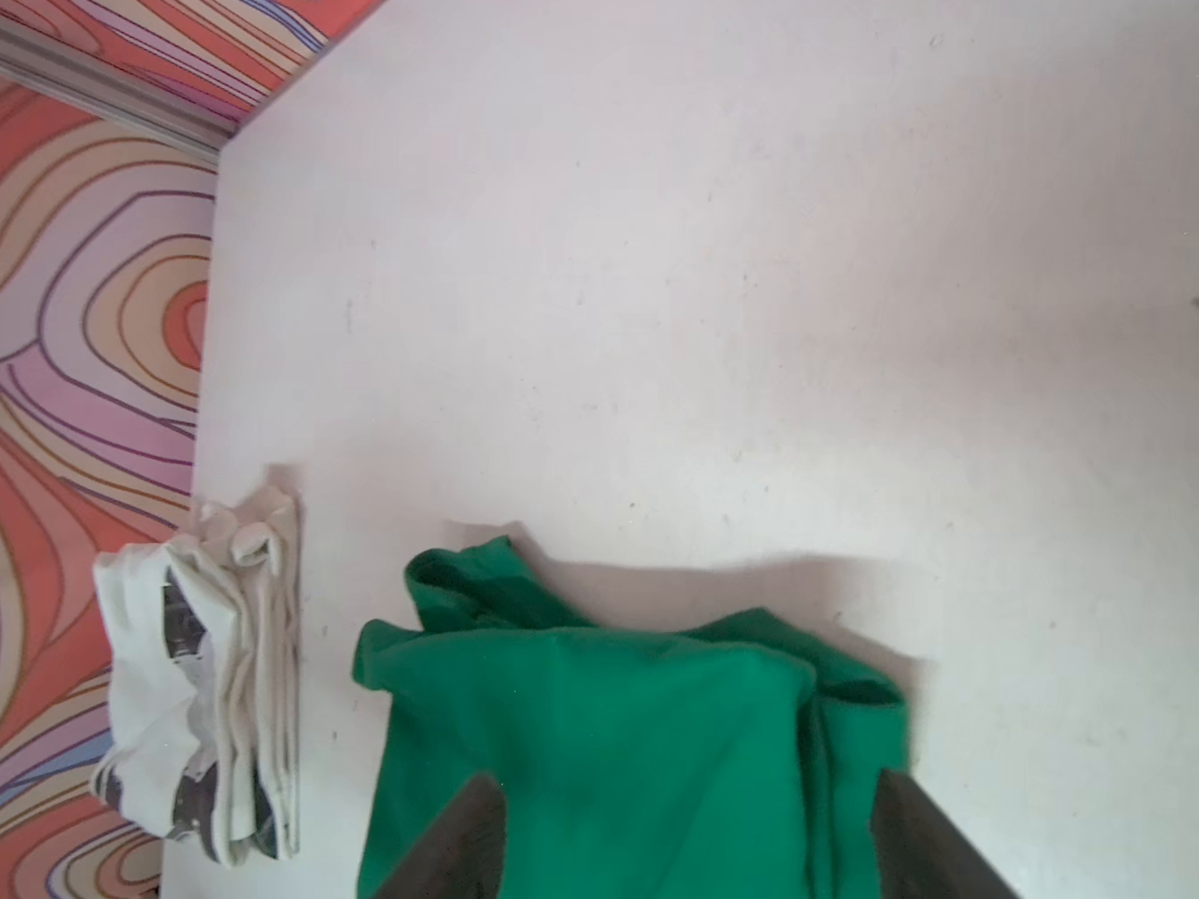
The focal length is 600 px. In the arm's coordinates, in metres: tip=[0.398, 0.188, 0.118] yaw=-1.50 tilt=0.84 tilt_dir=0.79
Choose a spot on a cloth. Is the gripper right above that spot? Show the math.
Cloth: at (687, 760)
Going straight down, the gripper lands at: (885, 684)
Gap right in the image ≈ -0.062 m
Gap up in the image ≈ -0.028 m
Image right, in the arm's axes = (cos(yaw), sin(yaw)) = (cos(-1.50), sin(-1.50)) = (0.071, -0.997)
Image up, in the arm's axes = (-sin(yaw), cos(yaw)) = (0.997, 0.071)
Move = gap right · image right + gap up · image up = -0.062 · (0.071, -0.997) + (-0.028) · (0.997, 0.071) = (-0.032, 0.060) m
Goal = tip + move = (0.398, 0.188) + (-0.032, 0.060) = (0.366, 0.248) m
Length of the move = √((-0.032)² + 0.060²) = 0.068 m
Lined up (within 0.02 m)? 0.068 ≥ 0.02, so no
